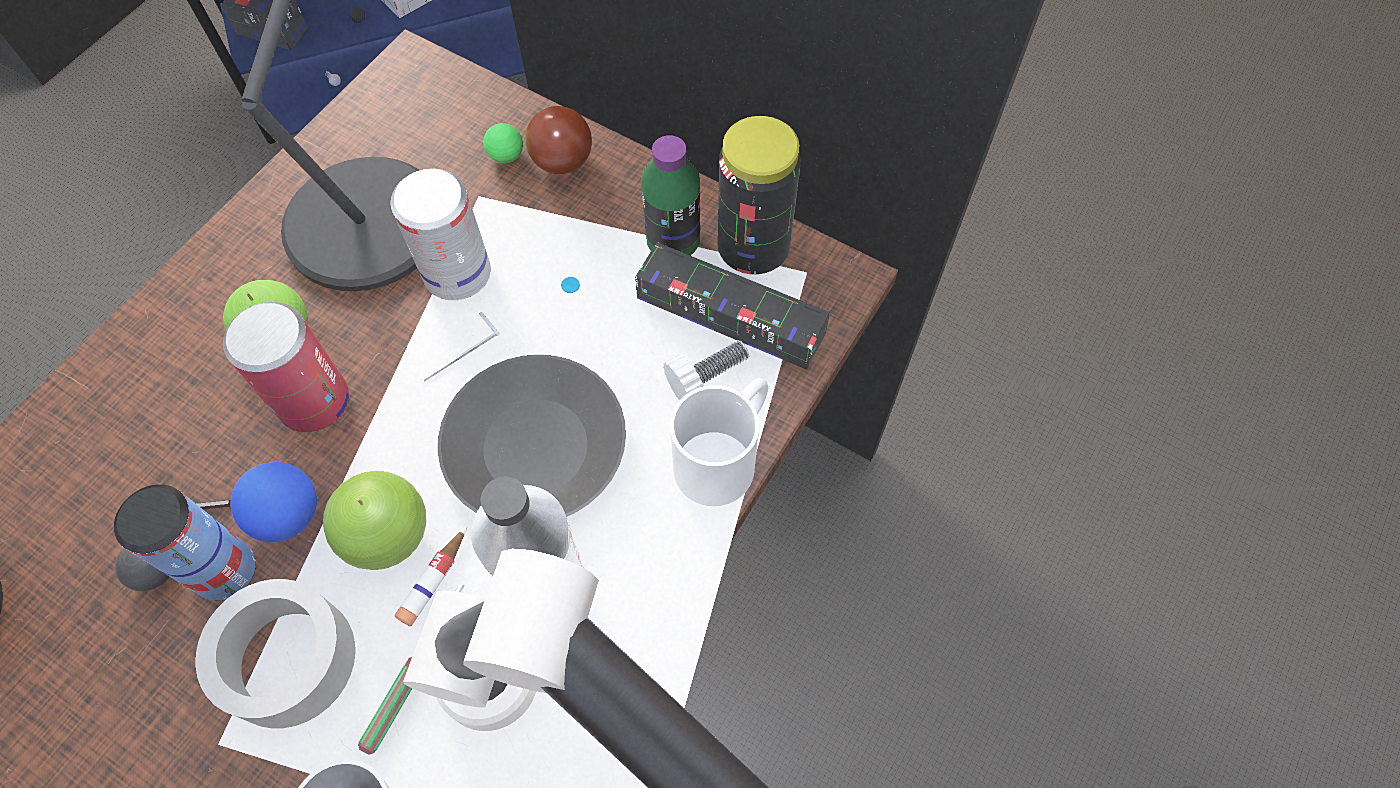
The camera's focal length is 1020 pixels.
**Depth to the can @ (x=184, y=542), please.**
roughly 74.7 centimeters

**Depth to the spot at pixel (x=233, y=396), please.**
roughly 93.4 centimeters

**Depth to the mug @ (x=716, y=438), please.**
roughly 90.7 centimeters

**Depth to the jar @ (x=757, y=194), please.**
roughly 87.4 centimeters

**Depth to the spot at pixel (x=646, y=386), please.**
roughly 93.5 centimeters

